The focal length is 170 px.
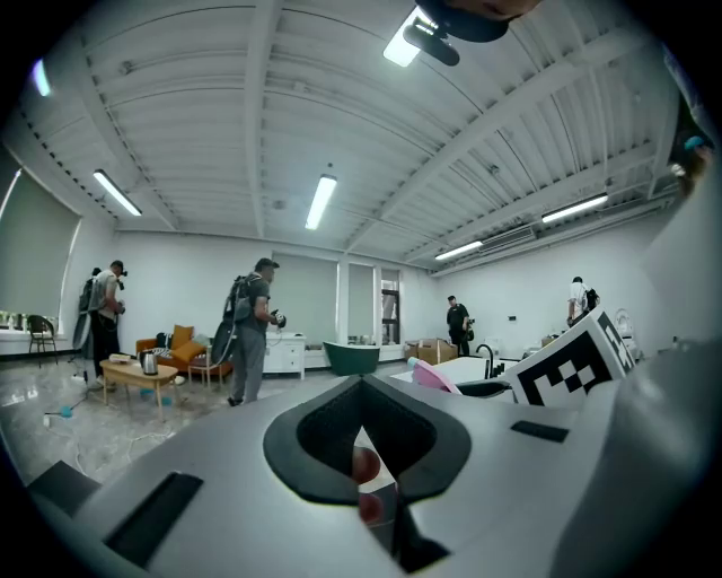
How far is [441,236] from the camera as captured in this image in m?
3.44

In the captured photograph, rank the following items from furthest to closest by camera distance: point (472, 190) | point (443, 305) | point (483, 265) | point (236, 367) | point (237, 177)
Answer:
point (443, 305), point (483, 265), point (472, 190), point (237, 177), point (236, 367)

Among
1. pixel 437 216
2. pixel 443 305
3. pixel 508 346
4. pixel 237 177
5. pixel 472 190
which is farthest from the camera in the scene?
pixel 443 305

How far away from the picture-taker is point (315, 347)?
11.750 feet

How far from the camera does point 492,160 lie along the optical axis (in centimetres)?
143.6

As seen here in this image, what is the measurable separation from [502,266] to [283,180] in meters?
4.75

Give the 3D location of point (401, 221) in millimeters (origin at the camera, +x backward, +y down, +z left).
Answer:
(-3013, -1280, -780)

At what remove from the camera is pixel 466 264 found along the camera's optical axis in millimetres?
3958

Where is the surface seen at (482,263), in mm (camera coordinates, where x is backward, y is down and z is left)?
(-3826, -687, -3178)

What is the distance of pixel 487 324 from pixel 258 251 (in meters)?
5.61

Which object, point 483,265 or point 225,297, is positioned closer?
point 225,297

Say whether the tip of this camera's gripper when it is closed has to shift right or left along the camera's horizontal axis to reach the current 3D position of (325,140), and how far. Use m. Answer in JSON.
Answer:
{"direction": "left", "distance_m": 0.361}

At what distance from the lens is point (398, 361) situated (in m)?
4.26

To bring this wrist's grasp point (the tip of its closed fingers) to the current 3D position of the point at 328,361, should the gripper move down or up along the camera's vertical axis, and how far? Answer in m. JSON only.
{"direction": "down", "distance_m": 1.510}

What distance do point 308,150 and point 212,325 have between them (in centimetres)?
340.6

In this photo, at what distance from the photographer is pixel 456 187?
2.01 metres

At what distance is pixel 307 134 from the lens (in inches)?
52.52

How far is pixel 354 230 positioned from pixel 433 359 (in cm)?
326.2

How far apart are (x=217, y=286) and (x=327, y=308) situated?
7.892ft

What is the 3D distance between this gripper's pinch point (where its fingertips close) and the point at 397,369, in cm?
402.7

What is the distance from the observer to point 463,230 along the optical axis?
2967 millimetres

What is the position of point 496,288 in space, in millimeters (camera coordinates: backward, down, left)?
(-3468, -41, -3326)

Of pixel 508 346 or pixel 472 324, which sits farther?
pixel 472 324

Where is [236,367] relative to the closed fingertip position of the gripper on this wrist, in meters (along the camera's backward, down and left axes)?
(-1.373, 0.767, 1.309)

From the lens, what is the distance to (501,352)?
3.17 m

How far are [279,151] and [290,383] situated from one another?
331.6 cm
